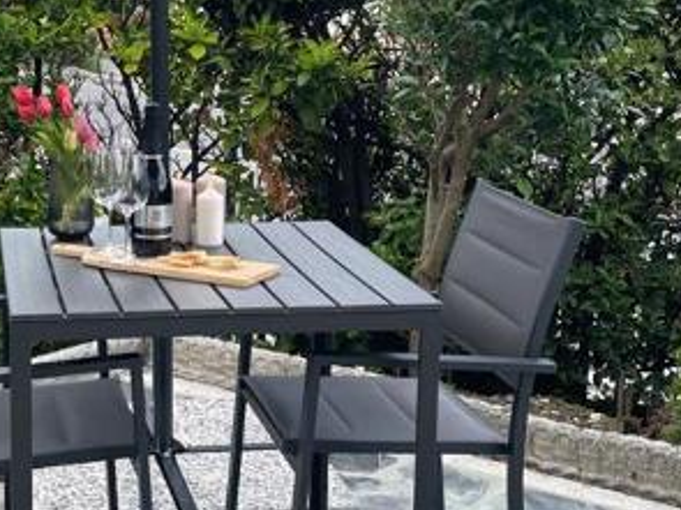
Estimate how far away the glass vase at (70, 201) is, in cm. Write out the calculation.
Endpoints: (70, 150), (71, 242)
Actual size ≈ 21.0 cm
Size in the image = sqrt((71 - 70)^2 + (242 - 150)^2) = 92 px
Focal length ≈ 1310 px
Depth = focal length * actual size / size in the image = 1310 * 21.0 / 92 = 299.0 cm
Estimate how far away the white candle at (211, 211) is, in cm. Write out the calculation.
Endpoints: (212, 173), (207, 250)
Actual size ≈ 17.3 cm
Size in the image = sqrt((212 - 207)^2 + (250 - 173)^2) = 77 px
Depth = focal length * actual size / size in the image = 1310 * 17.3 / 77 = 294.3 cm
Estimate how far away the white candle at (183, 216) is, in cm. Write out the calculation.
Endpoints: (182, 178), (182, 247)
Actual size ≈ 15.8 cm
Size in the image = 247 - 178 = 69 px
Depth = focal length * actual size / size in the image = 1310 * 15.8 / 69 = 300.0 cm
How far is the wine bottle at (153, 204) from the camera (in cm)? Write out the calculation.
Endpoints: (150, 151), (150, 258)
Actual size ≈ 23.4 cm
Size in the image = 258 - 151 = 107 px
Depth = focal length * actual size / size in the image = 1310 * 23.4 / 107 = 286.5 cm
